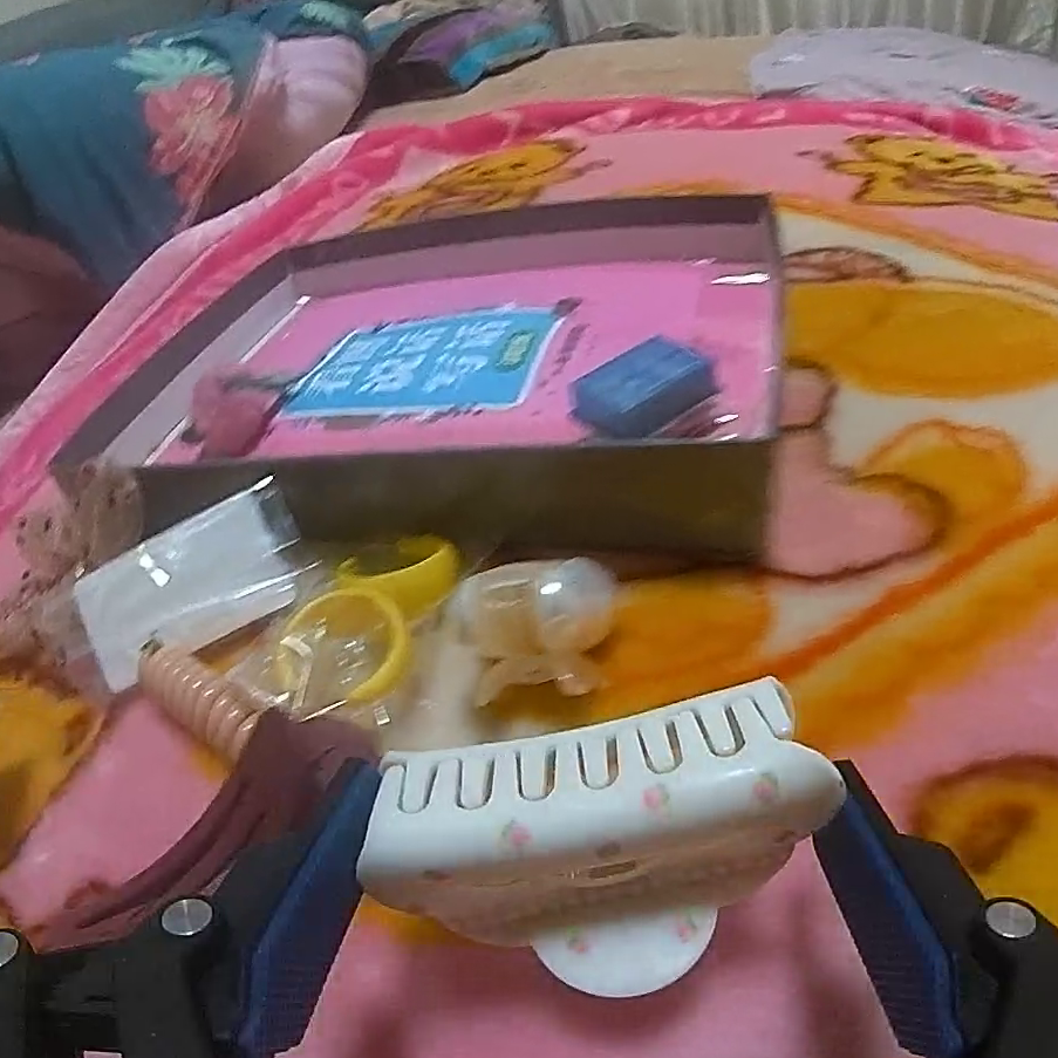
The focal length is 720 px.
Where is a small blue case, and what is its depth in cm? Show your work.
Location: (647, 389)
Endpoints: (585, 427), (707, 355)
Span in pixels = √((707 − 585)² + (427 − 355)²) = 142 px
Actual span ≈ 4.8 cm
Distance = focal length × actual span ÷ span in pixels = 720 × 4.8 ÷ 142 = 24.3 cm
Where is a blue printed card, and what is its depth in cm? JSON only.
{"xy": [430, 366], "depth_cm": 30.6}
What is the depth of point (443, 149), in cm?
61.5
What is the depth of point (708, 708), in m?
0.110
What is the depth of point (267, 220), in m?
0.561
